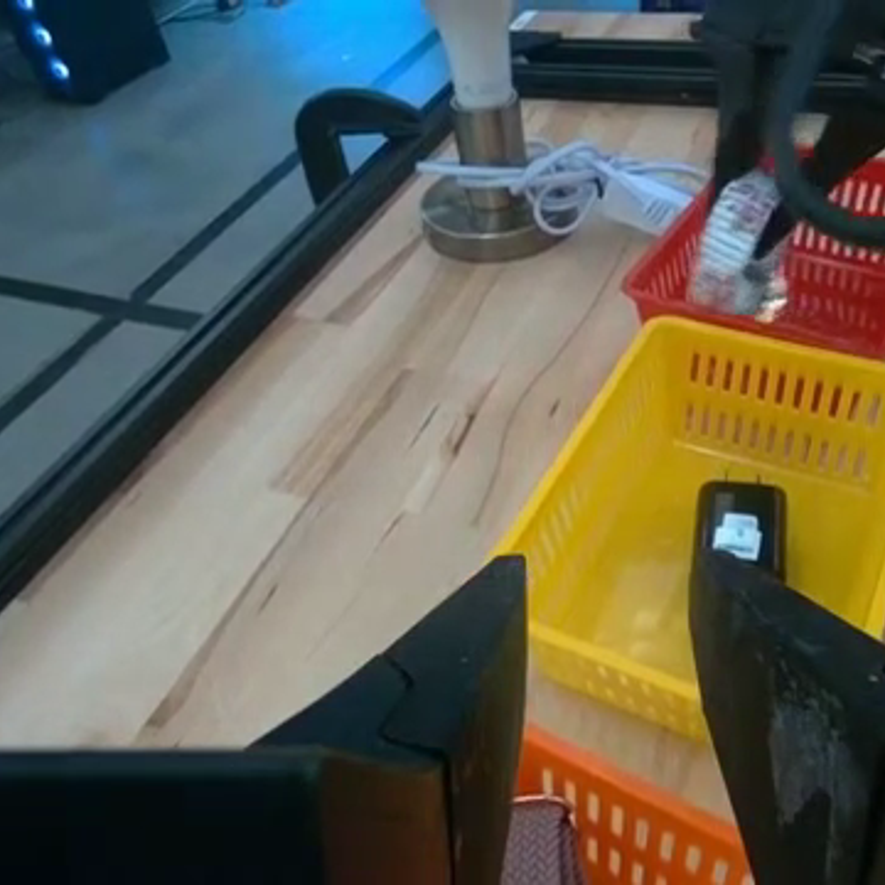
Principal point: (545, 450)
Express the white label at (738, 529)'s location in a fingertip-centered frame whose axes match the camera (x right, y down, z forward). Units: inches. Answer: [2.2, 0.3, 6.5]
